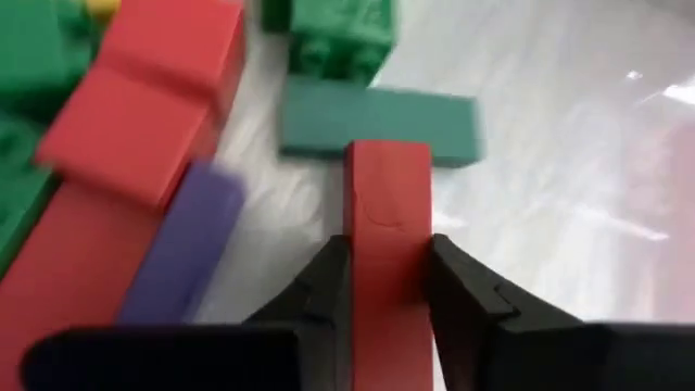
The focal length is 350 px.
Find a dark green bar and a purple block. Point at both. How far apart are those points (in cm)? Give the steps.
Dark green bar: at (378, 125), depth: about 12.4 cm
Purple block: at (185, 255), depth: about 9.1 cm
Difference across the image: about 6.7 cm
Depth difference = 12.4 - 9.1 = 3.3 cm
Distance = sqrt(difference across the image^2 + depth difference^2) = sqrt(6.7^2 + 3.3^2) = 7.5 cm
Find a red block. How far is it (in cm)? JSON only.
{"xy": [387, 234], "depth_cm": 9.8}
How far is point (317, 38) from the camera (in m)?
0.11
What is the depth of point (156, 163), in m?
0.09
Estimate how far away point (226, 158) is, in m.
0.12
